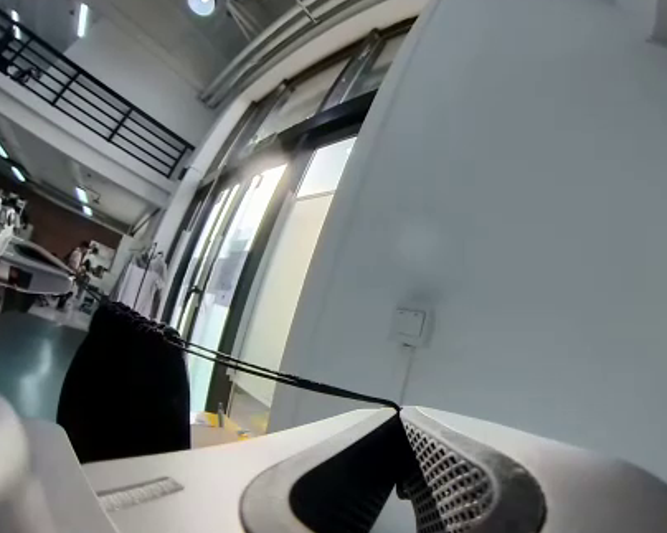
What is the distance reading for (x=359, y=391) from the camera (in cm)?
53.9

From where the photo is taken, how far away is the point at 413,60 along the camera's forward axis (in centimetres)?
98.6

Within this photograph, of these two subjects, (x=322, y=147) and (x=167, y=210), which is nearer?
(x=322, y=147)

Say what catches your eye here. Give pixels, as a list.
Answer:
- bag (122, 382)
- cord (281, 378)

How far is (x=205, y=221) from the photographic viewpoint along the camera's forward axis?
3.187 m

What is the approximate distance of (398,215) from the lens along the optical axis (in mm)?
658

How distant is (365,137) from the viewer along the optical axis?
899 mm

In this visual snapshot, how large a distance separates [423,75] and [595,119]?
2.386ft

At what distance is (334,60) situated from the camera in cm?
319.7

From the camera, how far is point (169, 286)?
10.064 feet

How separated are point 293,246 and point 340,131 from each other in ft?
3.146

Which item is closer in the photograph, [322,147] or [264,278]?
[264,278]

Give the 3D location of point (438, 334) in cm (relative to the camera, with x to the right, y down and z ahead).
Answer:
(21.4, 14.1, 47.0)

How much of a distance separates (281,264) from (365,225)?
98.9 cm

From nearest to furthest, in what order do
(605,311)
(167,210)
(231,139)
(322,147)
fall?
(605,311), (322,147), (167,210), (231,139)

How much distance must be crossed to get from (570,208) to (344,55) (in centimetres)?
395.6

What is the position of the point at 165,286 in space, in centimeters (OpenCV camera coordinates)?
(-218.7, 22.4, 307.9)

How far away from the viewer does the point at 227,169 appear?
316.3 centimetres
